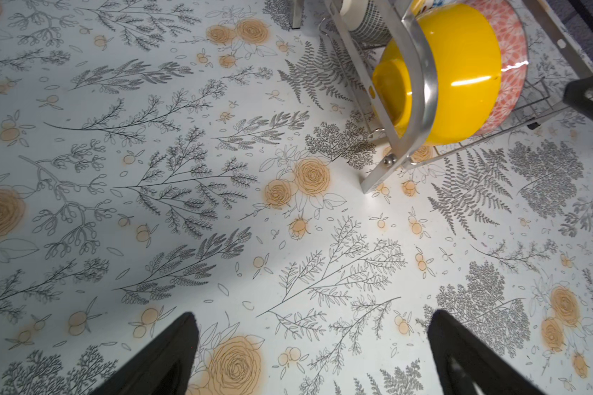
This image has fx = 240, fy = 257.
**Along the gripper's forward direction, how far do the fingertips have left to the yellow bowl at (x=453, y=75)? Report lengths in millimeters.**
~125 millimeters

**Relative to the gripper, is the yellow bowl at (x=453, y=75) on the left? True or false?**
false

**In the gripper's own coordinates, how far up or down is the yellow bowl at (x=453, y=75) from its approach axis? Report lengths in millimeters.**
up by 77 millimeters

